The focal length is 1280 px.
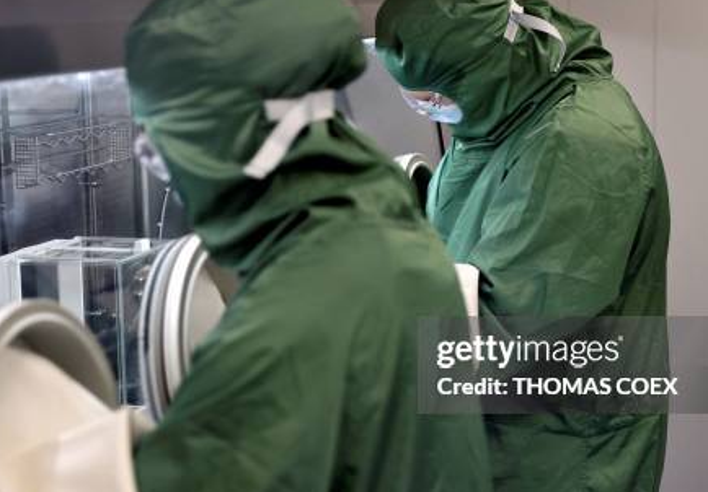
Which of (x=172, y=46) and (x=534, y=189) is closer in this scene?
(x=172, y=46)

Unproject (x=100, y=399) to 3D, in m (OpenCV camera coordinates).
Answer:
(-0.24, 0.15, 1.20)

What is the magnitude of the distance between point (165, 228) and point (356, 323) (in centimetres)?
67

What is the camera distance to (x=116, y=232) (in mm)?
1707

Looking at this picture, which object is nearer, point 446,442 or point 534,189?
point 446,442

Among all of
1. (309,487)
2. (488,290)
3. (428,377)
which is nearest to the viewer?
(309,487)

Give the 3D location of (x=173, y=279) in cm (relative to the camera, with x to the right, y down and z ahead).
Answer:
(-21, 4, 146)

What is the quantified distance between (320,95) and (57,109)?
0.48 metres

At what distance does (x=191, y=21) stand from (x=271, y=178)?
0.16m

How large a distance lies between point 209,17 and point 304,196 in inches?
7.4

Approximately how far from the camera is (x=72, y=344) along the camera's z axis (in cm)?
118

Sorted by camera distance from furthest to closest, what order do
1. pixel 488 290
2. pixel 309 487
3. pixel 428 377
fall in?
1. pixel 488 290
2. pixel 428 377
3. pixel 309 487

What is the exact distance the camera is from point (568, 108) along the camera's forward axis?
1.85m

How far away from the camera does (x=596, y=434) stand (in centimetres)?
188

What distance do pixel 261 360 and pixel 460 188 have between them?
97cm

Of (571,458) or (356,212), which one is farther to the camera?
(571,458)

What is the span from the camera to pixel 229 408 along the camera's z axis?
110 centimetres

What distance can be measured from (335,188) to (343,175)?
0.08 ft

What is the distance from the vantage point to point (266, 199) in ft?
3.91

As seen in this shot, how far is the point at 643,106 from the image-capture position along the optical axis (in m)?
2.64

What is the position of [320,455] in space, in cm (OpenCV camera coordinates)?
(-3, 19, 114)

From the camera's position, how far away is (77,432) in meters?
1.10

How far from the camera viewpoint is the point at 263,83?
114 cm
